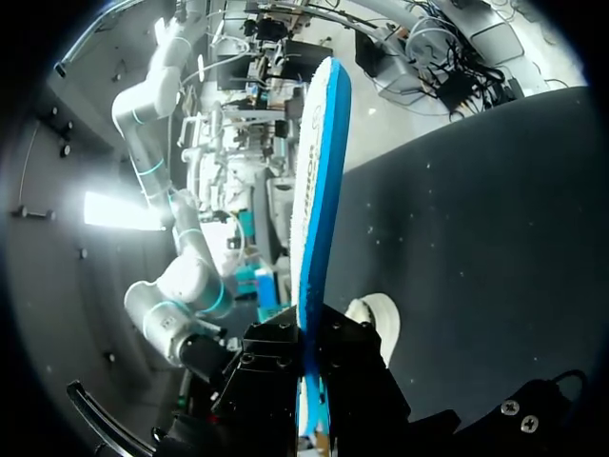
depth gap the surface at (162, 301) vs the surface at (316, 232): 19 centimeters
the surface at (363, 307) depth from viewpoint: 25 centimeters
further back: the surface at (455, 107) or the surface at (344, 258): the surface at (455, 107)
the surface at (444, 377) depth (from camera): 16 centimeters
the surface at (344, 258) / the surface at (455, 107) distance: 85 centimeters
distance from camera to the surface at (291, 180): 145 centimeters
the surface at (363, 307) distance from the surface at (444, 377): 15 centimeters
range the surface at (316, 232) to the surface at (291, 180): 144 centimeters
